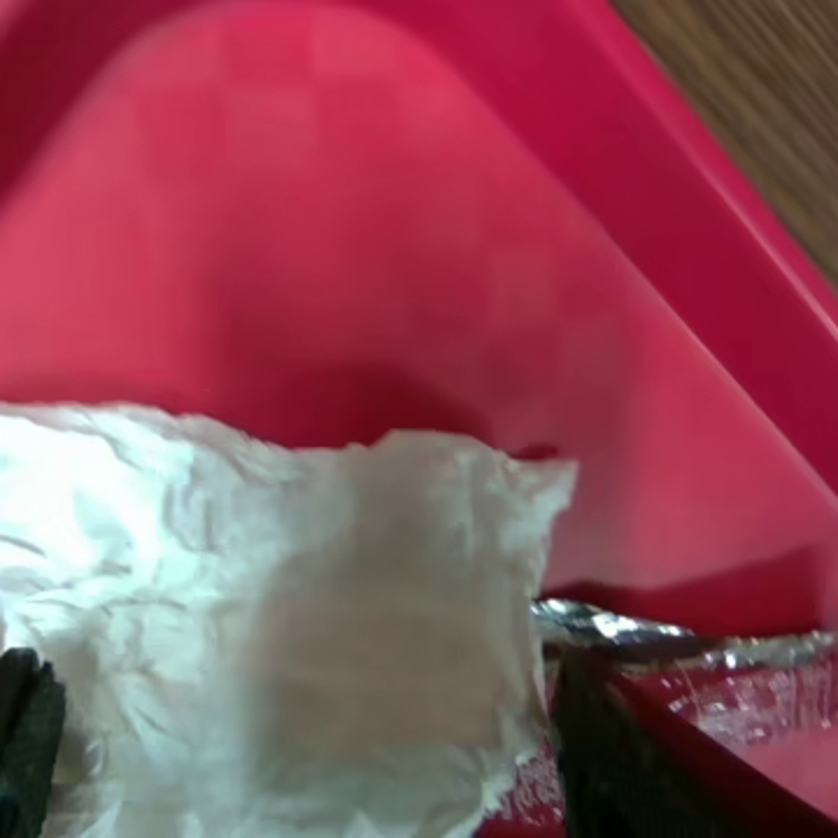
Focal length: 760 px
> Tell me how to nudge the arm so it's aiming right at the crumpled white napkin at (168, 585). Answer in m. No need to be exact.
left: 0.02 m and up: 0.00 m
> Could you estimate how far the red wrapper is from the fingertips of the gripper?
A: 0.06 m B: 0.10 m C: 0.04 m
B
